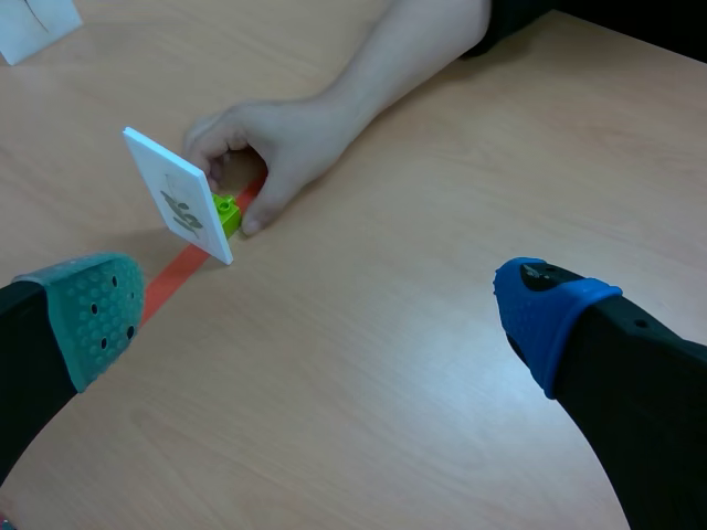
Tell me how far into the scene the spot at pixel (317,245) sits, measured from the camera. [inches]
roughly 14 inches
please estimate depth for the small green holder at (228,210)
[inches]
roughly 13 inches
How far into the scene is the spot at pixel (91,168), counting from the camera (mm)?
roughly 374 millimetres
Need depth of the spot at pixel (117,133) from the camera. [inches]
roughly 16 inches
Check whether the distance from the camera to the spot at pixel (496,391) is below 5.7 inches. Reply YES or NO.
NO
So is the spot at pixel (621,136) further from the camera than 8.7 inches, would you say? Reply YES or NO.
YES
